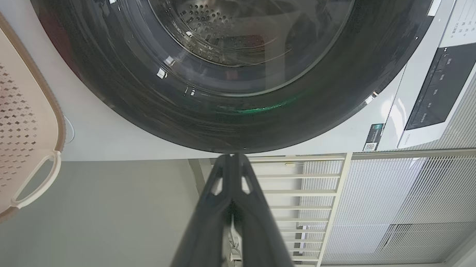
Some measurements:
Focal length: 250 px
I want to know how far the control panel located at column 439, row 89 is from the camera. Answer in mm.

Roughly 365 millimeters from the viewpoint.

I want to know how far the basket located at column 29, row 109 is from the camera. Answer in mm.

Roughly 429 millimeters from the viewpoint.

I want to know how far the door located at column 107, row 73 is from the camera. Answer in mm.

Roughly 372 millimeters from the viewpoint.

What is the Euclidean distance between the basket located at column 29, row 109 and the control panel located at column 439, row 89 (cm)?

approx 66.0 centimeters

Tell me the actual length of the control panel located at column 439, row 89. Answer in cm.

I make the control panel located at column 439, row 89 about 13.1 centimeters.

